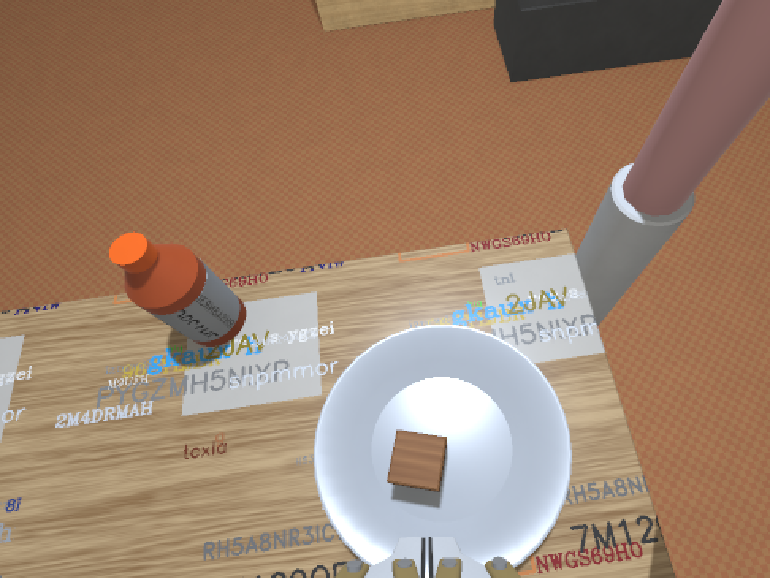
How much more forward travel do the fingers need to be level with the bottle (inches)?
approx. 8.7 inches

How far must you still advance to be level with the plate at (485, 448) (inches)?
approx. 9.7 inches

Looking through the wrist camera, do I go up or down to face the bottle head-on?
up

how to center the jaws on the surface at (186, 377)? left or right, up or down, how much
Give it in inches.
left 9.7 inches; up 1.2 inches

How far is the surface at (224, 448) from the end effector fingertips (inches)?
approx. 13.0 inches

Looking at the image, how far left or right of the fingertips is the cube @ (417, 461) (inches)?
left 0.3 inches

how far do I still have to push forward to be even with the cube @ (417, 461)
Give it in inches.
approx. 8.1 inches

